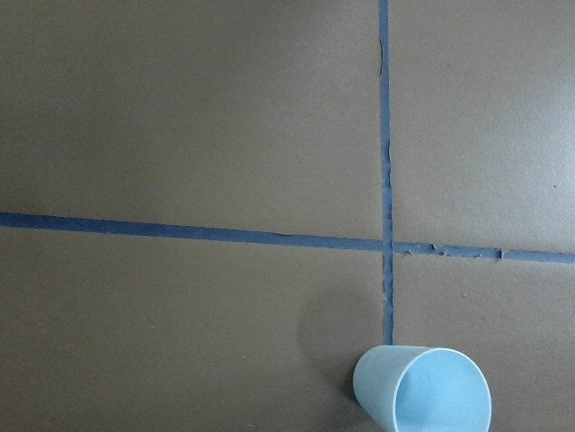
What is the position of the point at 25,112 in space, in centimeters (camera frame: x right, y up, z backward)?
(-19.1, 7.7, -30.3)

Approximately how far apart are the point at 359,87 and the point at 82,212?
0.260m

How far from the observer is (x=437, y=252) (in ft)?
1.279

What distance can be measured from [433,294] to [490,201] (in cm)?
11.5

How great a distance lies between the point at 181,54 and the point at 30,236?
18.1 cm

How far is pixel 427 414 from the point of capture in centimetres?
32.6

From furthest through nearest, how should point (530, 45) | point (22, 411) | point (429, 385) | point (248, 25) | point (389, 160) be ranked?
point (530, 45) > point (389, 160) > point (248, 25) > point (429, 385) > point (22, 411)

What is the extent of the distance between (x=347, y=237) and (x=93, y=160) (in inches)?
8.35

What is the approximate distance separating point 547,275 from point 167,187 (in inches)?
14.97

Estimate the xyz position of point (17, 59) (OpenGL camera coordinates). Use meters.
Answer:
(-0.199, 0.117, -0.306)

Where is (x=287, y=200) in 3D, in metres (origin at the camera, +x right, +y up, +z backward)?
(-0.001, 0.015, -0.353)

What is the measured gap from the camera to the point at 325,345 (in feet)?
1.136

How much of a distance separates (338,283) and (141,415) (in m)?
0.180

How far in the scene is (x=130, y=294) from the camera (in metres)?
0.308

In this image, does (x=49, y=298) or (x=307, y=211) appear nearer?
(x=49, y=298)

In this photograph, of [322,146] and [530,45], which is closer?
[322,146]

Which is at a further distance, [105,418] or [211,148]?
[211,148]

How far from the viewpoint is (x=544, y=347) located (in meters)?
0.412

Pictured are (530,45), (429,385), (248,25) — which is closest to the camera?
(429,385)

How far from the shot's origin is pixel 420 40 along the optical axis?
0.416 meters

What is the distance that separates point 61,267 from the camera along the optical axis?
0.975 feet

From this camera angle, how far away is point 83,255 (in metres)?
0.302

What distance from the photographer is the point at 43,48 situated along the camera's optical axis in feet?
1.023
